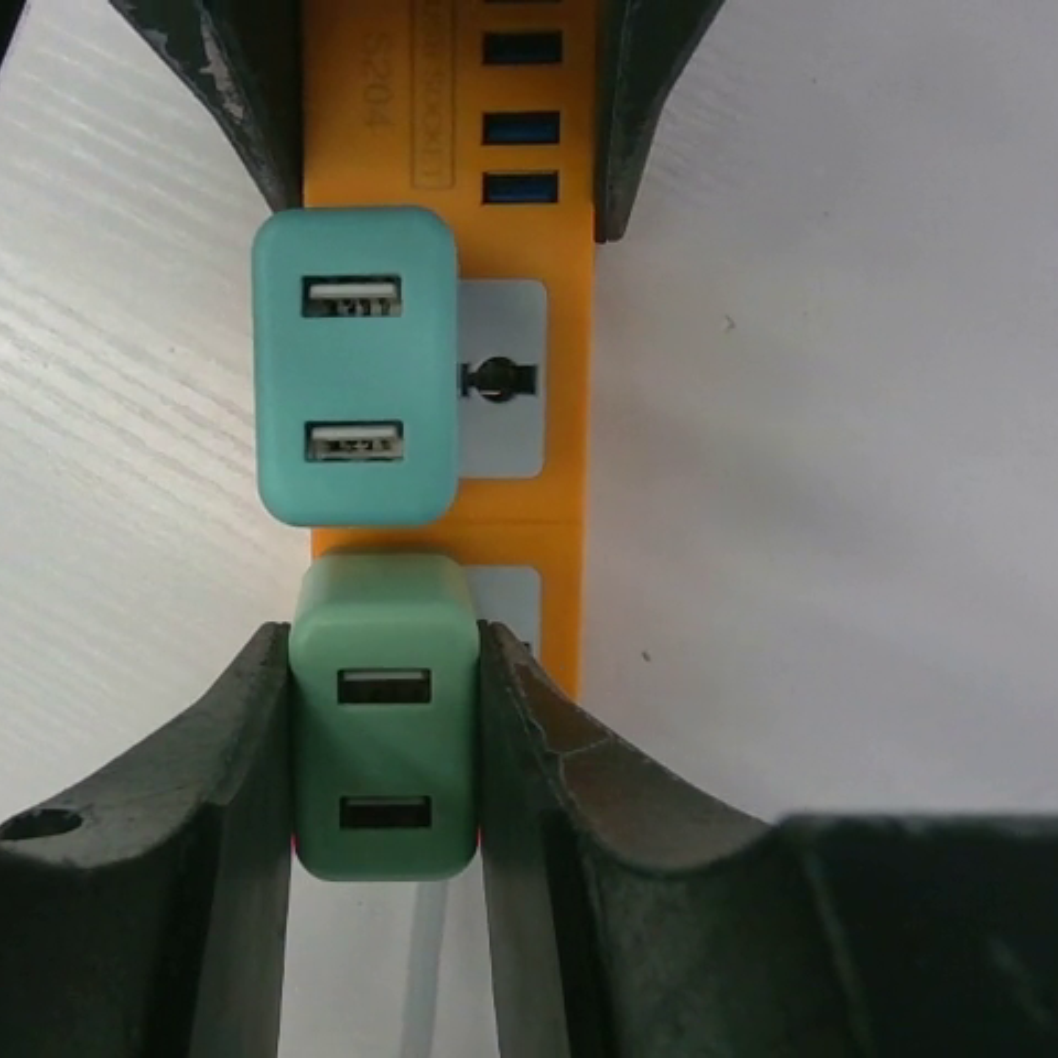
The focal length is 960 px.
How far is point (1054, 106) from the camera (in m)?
0.176
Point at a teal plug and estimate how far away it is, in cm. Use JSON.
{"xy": [351, 265], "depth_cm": 11.7}
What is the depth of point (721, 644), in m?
0.201
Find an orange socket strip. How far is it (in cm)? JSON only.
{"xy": [404, 87], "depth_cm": 15.0}
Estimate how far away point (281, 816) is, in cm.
9.9
